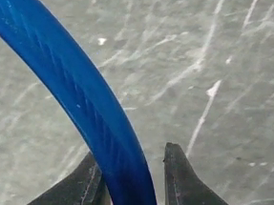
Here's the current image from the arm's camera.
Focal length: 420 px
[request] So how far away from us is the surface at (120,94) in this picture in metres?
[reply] 0.509
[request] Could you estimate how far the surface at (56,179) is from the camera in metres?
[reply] 0.518
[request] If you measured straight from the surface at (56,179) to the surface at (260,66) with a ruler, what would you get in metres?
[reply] 0.279
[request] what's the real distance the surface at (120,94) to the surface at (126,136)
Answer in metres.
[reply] 0.408
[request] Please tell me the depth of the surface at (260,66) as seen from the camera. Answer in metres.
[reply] 0.429
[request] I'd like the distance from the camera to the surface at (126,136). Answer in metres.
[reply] 0.102
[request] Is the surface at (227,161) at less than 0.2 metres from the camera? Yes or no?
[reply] No
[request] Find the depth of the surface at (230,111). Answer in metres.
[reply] 0.431
